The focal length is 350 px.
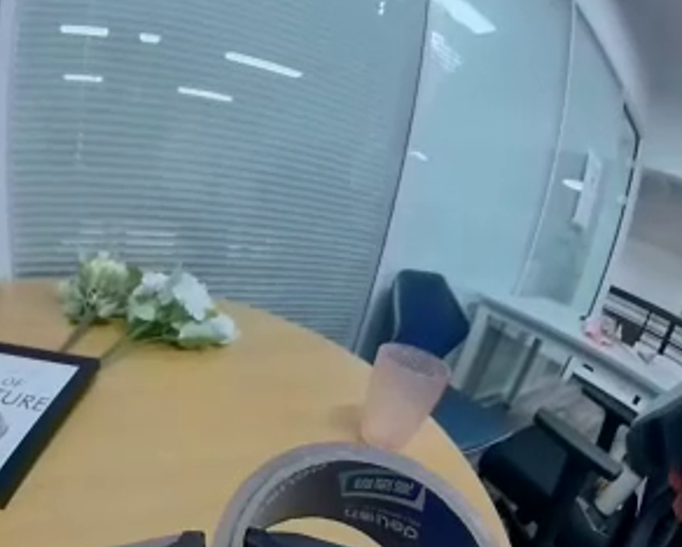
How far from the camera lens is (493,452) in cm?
101.5

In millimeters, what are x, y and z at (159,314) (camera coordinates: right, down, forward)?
(-239, 49, 431)

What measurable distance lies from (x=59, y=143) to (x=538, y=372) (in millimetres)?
2952

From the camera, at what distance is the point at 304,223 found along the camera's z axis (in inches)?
39.59

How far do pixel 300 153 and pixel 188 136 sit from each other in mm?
298

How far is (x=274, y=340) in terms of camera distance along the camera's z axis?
0.570 metres

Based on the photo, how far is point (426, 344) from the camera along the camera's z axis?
1.231 metres

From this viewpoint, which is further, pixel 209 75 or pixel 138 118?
pixel 209 75

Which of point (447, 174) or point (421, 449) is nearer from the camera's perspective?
point (421, 449)

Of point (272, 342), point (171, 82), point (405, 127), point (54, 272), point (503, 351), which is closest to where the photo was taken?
point (272, 342)

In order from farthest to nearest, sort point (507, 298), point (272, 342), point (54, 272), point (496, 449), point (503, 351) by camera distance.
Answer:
point (503, 351), point (507, 298), point (496, 449), point (54, 272), point (272, 342)

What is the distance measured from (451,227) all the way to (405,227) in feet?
0.822

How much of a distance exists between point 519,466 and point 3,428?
1202mm

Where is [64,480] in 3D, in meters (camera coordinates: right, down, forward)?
(-0.200, 0.152, 0.177)

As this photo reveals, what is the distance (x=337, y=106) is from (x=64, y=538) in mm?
1060

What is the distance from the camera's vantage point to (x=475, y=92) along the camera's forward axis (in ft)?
4.240

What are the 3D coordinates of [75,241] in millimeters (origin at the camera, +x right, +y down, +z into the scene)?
(-558, -98, 632)

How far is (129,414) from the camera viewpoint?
279mm

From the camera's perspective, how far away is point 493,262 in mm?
1633

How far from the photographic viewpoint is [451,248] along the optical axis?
1.421m

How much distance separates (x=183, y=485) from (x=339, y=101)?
99.0 cm

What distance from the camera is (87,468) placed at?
0.648 feet

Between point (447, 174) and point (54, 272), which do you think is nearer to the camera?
point (54, 272)
